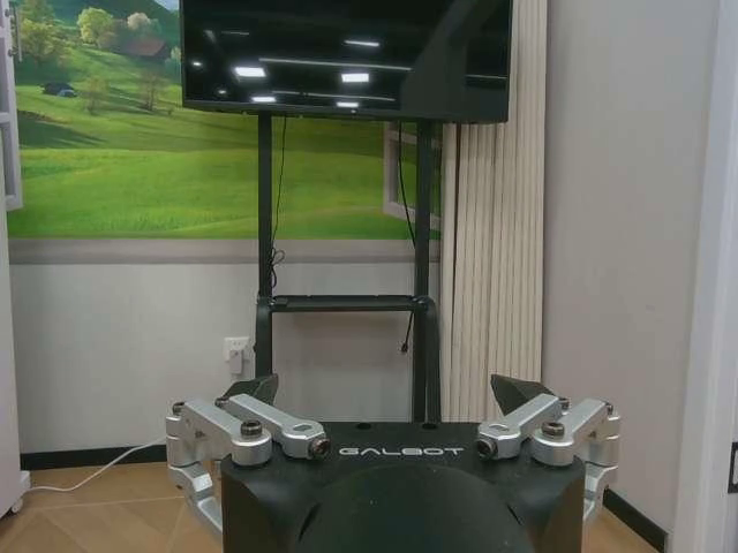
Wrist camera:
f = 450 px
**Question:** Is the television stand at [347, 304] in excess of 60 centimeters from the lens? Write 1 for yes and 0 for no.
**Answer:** 1

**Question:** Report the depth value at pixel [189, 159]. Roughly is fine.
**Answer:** 146 centimeters, roughly.

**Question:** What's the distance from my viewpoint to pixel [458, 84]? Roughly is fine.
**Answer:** I'd say 134 centimeters.

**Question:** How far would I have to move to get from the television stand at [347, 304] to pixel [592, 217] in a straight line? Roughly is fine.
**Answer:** Best guess: 79 centimeters.

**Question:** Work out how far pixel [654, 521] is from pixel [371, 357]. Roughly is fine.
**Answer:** approx 94 centimeters

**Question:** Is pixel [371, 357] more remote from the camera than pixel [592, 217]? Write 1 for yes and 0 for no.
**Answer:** 1

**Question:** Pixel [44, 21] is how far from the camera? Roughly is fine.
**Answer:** Somewhere near 135 centimeters.

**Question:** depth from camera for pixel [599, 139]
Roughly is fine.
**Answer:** It's about 133 centimeters away.

